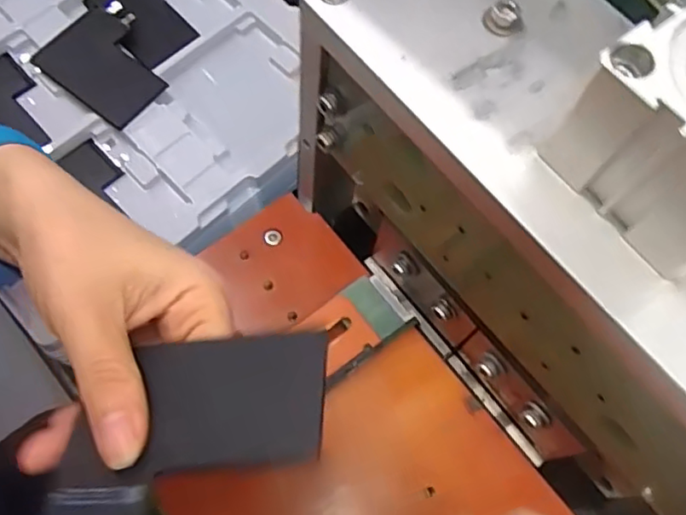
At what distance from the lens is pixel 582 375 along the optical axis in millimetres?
204

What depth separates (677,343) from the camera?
6.62 inches

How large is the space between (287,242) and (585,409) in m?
0.160

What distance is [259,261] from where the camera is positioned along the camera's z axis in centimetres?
30.8

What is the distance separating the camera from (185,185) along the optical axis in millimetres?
390

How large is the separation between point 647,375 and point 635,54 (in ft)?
0.274

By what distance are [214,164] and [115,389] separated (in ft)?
0.759

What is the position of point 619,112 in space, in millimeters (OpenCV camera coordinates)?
(65, -34, 150)

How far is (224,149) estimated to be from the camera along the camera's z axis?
0.406 metres

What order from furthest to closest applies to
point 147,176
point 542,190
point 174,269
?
point 147,176 → point 174,269 → point 542,190

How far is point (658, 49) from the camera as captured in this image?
5.81 inches

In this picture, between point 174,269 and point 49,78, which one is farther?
point 49,78

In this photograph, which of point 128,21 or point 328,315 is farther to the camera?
point 128,21

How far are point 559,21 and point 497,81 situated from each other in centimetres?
3.3

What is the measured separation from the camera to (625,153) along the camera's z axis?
0.516ft

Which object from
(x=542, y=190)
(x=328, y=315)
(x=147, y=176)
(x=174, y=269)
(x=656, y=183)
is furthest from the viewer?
(x=147, y=176)

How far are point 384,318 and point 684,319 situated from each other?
144 millimetres

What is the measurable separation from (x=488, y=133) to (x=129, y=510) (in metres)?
0.154

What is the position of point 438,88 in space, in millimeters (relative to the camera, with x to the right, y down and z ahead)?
(29, -52, 190)

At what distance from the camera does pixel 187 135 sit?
1.335ft

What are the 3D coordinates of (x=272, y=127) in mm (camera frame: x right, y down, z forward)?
(-47, -86, 406)

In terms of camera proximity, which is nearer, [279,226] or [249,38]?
[279,226]

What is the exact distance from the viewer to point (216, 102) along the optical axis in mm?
422
